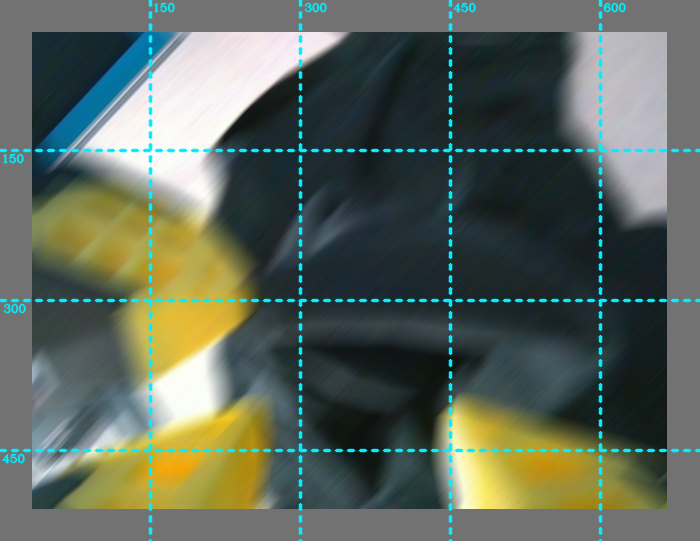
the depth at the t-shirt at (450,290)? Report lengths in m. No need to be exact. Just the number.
0.12
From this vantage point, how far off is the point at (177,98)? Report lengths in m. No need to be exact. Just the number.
0.48
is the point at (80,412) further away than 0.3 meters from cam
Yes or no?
Yes
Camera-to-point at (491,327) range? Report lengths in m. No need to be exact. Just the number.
0.11
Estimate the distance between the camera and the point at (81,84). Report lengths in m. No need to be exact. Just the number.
0.56
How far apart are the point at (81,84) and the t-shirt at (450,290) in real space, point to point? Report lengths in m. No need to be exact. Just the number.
0.66
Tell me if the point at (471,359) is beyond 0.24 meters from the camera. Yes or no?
No
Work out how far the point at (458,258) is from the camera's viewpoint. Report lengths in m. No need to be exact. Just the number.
0.12
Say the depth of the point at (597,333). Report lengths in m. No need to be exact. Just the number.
0.10
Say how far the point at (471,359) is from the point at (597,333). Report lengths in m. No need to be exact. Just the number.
0.06
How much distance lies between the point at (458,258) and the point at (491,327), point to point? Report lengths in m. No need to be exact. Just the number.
0.02
